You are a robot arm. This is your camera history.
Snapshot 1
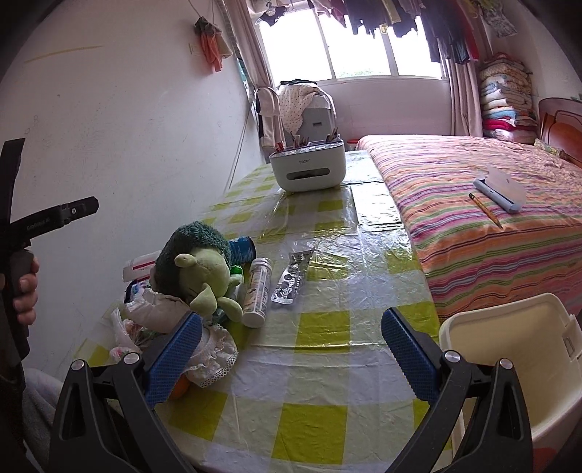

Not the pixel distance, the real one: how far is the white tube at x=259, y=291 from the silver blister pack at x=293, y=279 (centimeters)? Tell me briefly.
About 6.0 cm.

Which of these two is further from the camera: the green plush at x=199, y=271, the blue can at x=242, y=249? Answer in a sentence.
The blue can is further away.

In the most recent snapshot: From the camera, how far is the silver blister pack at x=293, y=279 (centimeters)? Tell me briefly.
Somewhere near 30.8 cm.

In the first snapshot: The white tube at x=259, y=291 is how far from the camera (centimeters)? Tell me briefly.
Close to 26.8 cm.

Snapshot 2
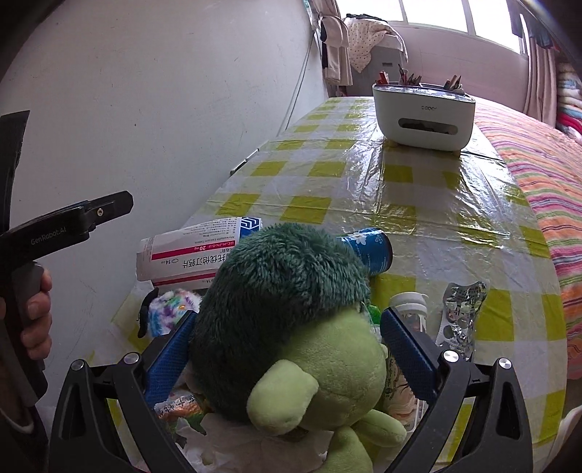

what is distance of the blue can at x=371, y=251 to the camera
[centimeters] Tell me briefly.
Roughly 17.6 cm.

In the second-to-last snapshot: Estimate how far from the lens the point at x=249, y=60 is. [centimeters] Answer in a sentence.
I'd estimate 130.5 cm.

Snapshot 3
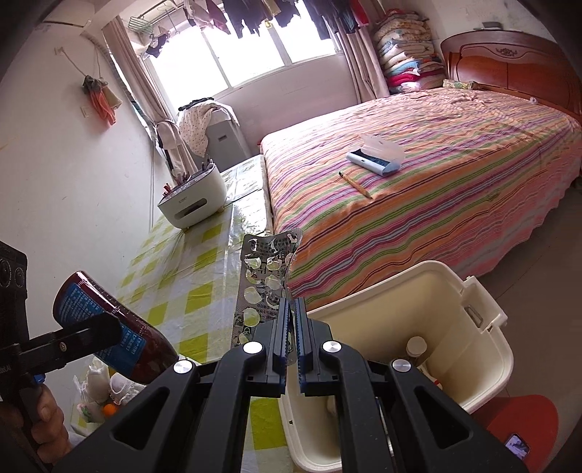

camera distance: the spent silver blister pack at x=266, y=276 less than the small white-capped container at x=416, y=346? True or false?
true

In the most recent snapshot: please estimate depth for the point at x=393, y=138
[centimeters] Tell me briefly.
About 56.5 cm.

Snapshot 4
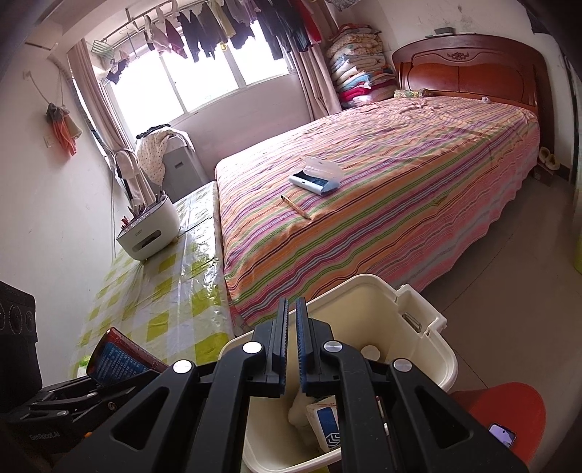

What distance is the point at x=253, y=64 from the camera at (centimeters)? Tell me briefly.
Somewhere near 212.4 cm.

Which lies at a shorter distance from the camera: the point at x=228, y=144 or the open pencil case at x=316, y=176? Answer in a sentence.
The open pencil case at x=316, y=176 sits closer.

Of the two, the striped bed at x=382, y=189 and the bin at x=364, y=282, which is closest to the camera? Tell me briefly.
The bin, by the look of it.

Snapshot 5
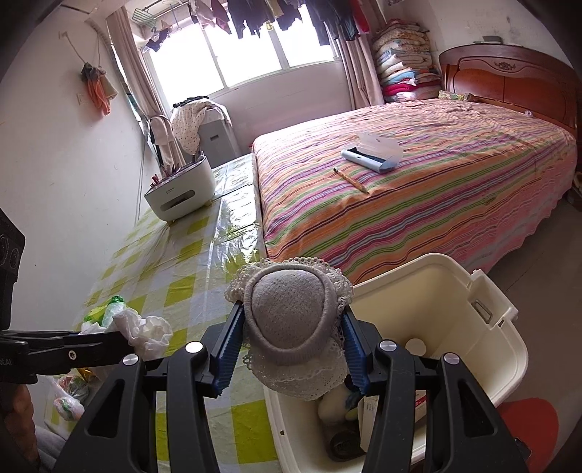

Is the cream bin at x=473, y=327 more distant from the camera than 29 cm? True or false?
false

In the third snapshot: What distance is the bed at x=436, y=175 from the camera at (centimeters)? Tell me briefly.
Approximately 36.0 cm.

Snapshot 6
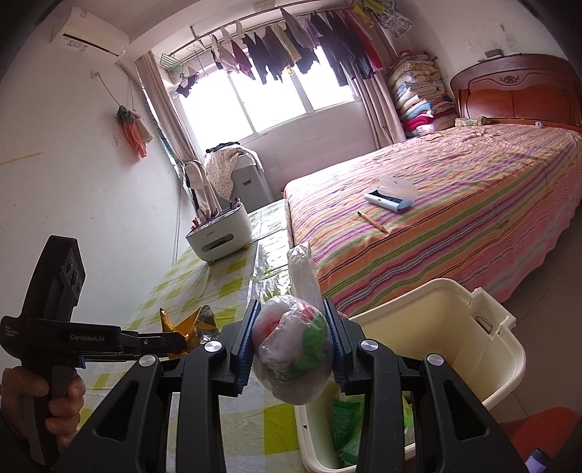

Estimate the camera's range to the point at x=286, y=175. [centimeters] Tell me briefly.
Close to 278.2 cm.

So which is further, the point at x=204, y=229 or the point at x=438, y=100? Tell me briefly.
The point at x=438, y=100, by depth.

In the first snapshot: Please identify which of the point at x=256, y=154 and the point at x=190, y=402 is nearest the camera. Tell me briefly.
the point at x=190, y=402

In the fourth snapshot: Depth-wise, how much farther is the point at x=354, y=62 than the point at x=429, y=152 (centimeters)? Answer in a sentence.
It's 125.8 cm farther away.

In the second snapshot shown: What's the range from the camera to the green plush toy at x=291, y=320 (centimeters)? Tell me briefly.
7.6 cm from the camera.

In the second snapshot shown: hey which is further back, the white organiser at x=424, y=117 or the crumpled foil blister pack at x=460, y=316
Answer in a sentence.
That's the white organiser.

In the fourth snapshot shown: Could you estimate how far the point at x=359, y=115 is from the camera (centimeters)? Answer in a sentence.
The camera is 121.5 cm from the point at x=359, y=115.

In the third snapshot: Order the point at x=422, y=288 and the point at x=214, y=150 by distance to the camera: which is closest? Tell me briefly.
Closer: the point at x=422, y=288

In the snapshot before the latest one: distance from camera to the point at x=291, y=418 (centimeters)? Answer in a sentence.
I'd estimate 15.0 cm.

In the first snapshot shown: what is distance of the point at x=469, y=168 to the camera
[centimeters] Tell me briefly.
Depth: 54.6 cm.

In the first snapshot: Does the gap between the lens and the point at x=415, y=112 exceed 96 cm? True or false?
true

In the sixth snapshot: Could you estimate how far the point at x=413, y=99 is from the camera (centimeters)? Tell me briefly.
Roughly 184.1 cm.

